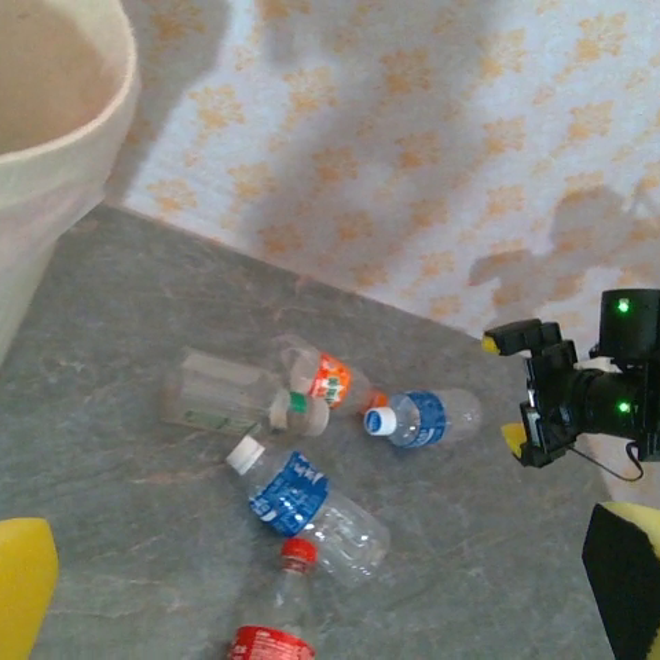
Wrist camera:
Right or left: which way to slide the gripper toward the white cap near <249, 450>?
Answer:
Left.
how far to the red-labelled bottle near <279, 631> from the fingertips
Roughly is fine.
Answer:
About 343mm.
How far ahead of the fingertips is the white cap near <249, 450>, measured along the gripper's pointing direction? Roughly is fine.
Answer:
About 313mm.
